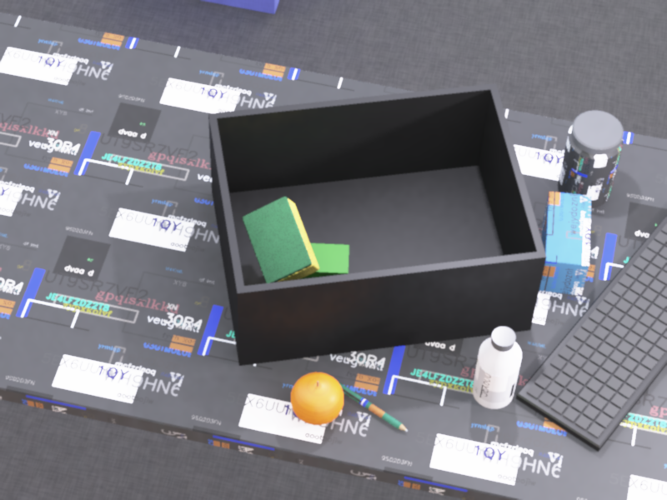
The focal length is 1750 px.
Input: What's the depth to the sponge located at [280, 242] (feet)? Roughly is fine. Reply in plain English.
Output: Measured from the camera, the sponge located at [280, 242] is 8 ft away.
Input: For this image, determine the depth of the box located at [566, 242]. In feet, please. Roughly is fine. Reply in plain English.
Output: The camera's distance to the box located at [566, 242] comes out to 8 ft.
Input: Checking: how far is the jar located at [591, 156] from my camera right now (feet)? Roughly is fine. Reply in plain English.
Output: The estimated depth of the jar located at [591, 156] from the camera is 8 ft.
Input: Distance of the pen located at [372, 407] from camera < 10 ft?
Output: Yes.
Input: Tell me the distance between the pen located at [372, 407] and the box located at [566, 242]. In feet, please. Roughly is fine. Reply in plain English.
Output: A string stretched from the pen located at [372, 407] to the box located at [566, 242] would measure 1 ft.
